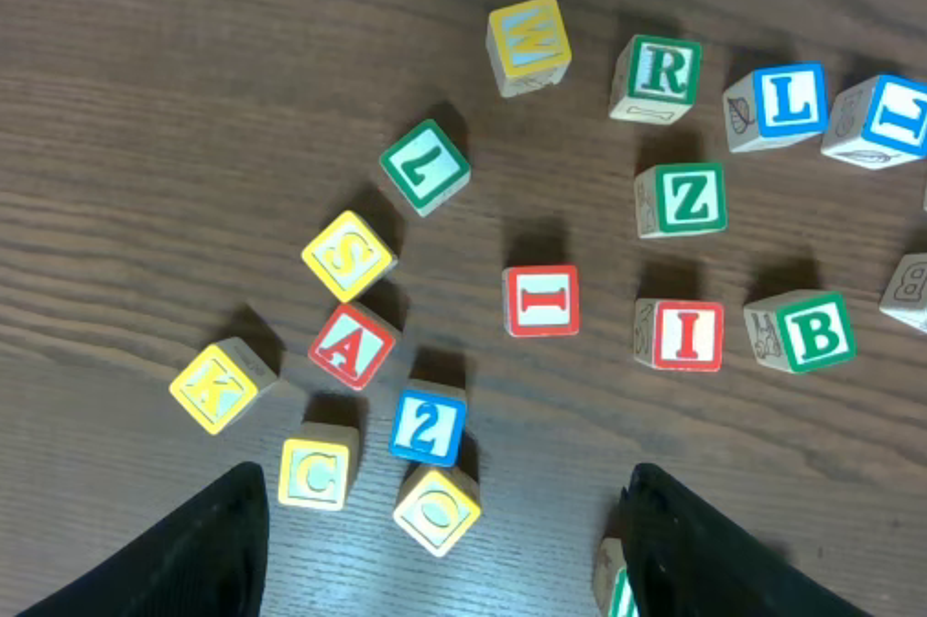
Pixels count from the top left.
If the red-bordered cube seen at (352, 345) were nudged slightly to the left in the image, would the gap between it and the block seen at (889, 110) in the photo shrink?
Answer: no
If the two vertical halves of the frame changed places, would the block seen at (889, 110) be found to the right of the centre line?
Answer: no
